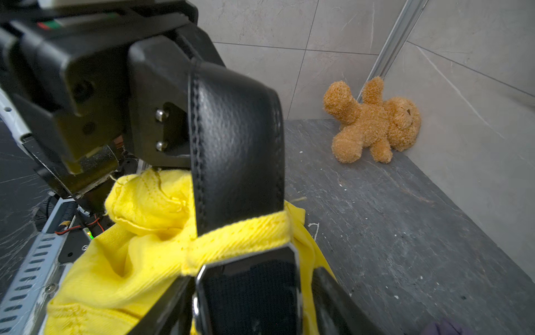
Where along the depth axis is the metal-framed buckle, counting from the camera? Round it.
Estimated at 0.07 metres.
